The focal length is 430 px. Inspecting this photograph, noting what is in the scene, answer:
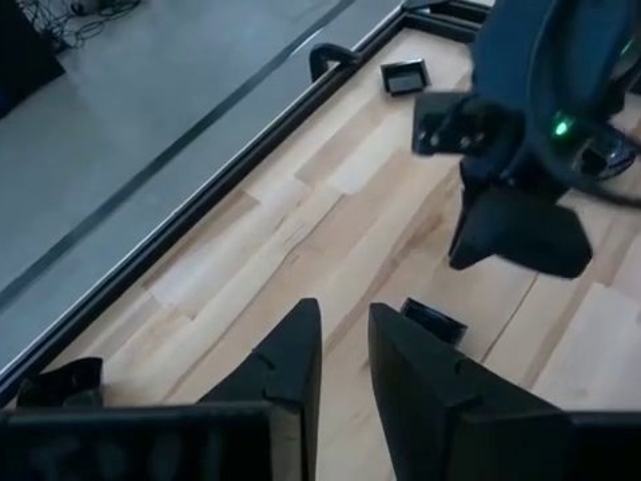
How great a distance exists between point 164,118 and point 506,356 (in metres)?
2.029

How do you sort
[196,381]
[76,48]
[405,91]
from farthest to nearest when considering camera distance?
[76,48]
[405,91]
[196,381]

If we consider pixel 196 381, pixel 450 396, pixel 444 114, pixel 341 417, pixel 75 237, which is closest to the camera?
pixel 450 396

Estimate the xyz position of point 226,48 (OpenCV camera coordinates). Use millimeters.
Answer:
(-508, -1031, 2315)

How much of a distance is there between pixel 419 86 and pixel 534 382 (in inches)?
16.08

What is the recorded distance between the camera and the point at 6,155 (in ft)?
6.849

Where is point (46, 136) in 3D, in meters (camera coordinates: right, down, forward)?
(-1.382, -0.521, 2.125)

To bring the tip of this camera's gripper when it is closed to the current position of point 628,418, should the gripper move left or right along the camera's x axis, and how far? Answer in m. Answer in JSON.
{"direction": "right", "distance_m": 0.019}

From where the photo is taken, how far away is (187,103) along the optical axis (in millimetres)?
2101

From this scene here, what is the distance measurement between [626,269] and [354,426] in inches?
12.12

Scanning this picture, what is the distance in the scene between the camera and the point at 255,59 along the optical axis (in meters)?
2.220

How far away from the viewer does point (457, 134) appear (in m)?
0.280

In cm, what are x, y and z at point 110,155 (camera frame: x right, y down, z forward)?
(-97.9, -39.4, 197.8)

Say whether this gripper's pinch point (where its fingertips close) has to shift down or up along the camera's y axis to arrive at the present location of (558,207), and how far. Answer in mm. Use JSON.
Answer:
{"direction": "up", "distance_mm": 39}

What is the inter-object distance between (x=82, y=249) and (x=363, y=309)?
158.5 cm

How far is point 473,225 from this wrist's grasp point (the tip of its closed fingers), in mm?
178

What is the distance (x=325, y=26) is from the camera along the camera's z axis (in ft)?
7.512

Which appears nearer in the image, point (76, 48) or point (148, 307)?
point (148, 307)

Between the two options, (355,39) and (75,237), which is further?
(355,39)

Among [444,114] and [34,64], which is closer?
[444,114]

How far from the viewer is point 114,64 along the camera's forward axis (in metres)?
2.395

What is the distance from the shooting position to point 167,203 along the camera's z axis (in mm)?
1753

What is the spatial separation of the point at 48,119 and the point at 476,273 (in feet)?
8.050

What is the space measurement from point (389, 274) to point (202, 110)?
1838mm

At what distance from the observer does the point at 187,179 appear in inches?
71.27

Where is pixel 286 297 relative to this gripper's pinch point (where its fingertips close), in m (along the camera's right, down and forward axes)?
(-0.044, 0.042, 0.360)

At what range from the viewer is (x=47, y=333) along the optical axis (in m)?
0.467
